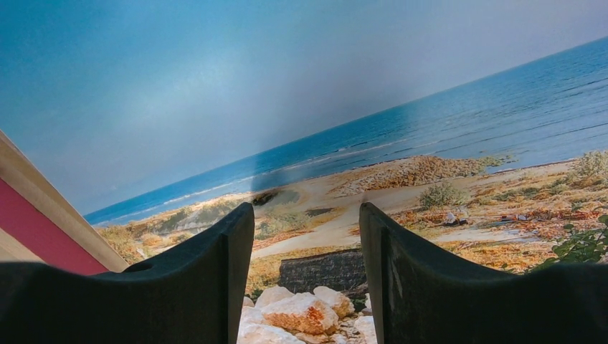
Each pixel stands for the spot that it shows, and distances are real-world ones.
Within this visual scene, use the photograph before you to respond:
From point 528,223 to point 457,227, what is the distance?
0.03m

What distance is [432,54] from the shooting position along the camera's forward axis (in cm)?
11.1

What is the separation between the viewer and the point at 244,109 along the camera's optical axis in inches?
4.99

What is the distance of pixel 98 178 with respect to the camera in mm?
153

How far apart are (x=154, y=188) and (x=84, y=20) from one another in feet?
0.24

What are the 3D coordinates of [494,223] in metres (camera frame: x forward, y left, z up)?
(0.145, -0.087, -0.022)

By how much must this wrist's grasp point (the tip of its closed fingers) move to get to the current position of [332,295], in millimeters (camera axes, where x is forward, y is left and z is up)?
(30, -15, -53)

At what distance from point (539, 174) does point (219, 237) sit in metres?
0.13

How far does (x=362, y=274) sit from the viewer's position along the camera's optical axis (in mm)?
168

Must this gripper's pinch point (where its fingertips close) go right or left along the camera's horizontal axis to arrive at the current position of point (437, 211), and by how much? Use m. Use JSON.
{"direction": "right", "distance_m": 0.061}

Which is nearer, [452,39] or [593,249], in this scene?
[452,39]

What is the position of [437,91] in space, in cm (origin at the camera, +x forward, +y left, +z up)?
(11.7, -4.8, 3.2)

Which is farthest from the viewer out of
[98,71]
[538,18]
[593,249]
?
[593,249]

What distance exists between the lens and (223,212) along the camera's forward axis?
156 millimetres

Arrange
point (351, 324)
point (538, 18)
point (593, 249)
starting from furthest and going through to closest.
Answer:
point (351, 324), point (593, 249), point (538, 18)

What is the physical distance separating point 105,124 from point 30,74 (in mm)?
33

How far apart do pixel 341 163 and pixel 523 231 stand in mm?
93

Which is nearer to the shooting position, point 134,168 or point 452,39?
point 452,39

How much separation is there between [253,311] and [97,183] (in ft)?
0.37

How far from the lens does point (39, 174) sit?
0.16 m

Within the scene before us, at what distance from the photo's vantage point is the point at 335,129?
0.420ft

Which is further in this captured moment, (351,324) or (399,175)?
(351,324)

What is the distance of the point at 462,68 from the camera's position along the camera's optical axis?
0.11 metres

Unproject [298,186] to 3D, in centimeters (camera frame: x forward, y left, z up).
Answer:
(14.4, 0.5, -0.4)

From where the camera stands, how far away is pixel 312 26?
0.11 metres

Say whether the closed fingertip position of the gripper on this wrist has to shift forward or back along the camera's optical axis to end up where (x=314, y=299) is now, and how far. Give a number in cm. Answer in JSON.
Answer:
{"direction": "forward", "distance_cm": 3.3}

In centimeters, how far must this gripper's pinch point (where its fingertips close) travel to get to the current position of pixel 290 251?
3.0
